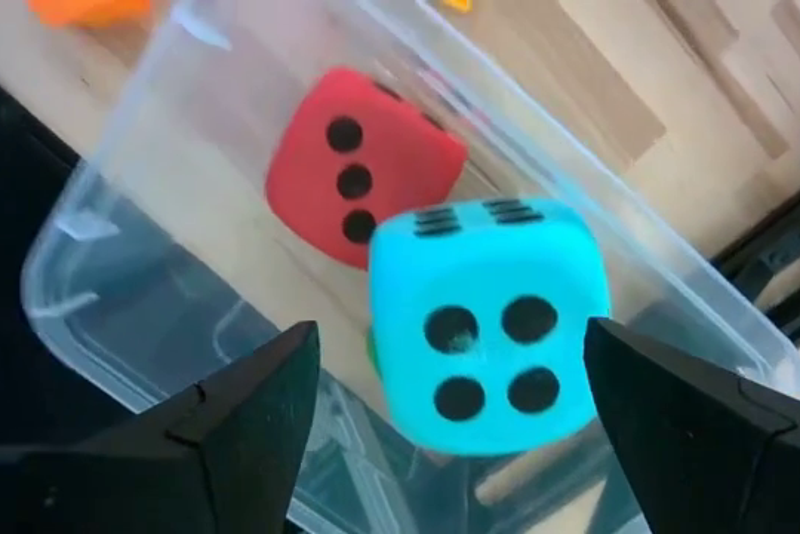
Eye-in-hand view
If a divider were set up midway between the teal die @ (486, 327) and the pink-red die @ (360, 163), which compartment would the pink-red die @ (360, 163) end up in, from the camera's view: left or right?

left

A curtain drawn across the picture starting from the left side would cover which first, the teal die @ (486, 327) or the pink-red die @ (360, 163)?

the pink-red die

